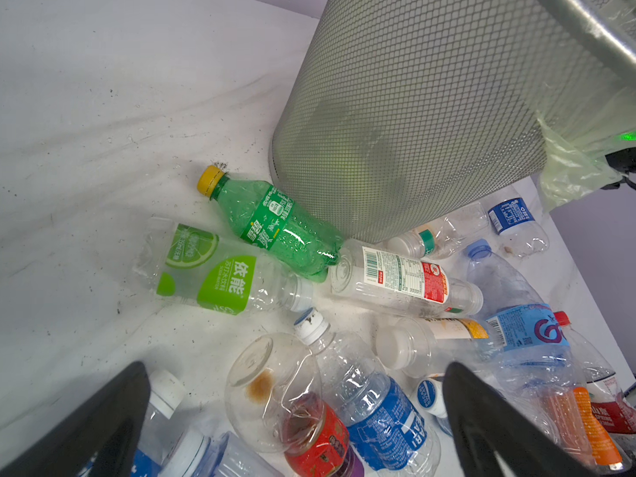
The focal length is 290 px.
Does moving the gripper forward 0.06 m result in the fingertips stopping short of the blue Pocari Sweat bottle at <365, 396>?
A: No
B: Yes
B
Which way, left or right, should the yellow cap at <212, 173> be dragged across the image to reach the blue Pocari Sweat bottle at <365, 396>?
A: right
B: left
A
Vertical direction only, in the image: which way is the yellow cap at <212, 173> from the blue Pocari Sweat bottle at <365, 396>, up or down?
A: down
B: up
B
